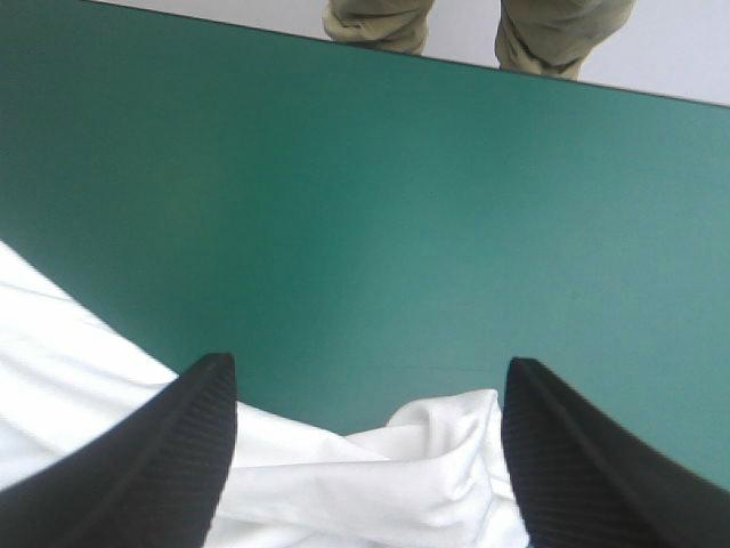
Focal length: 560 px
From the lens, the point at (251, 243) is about 34 centimeters away.
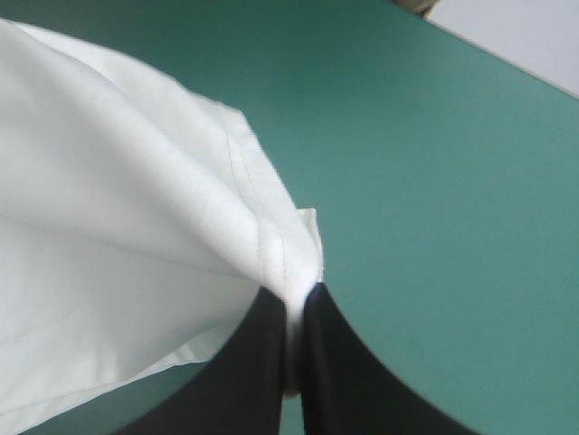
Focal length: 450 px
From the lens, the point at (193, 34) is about 40 centimeters away.
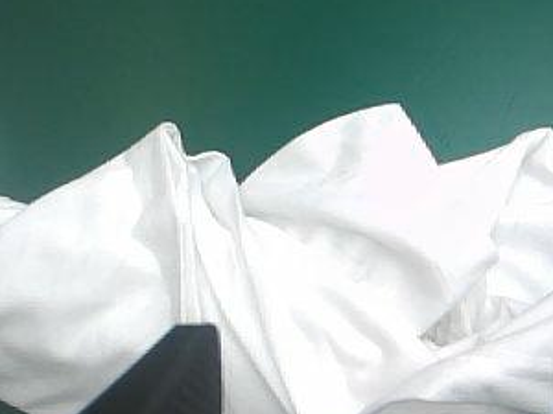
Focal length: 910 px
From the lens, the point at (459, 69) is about 41 centimeters away.
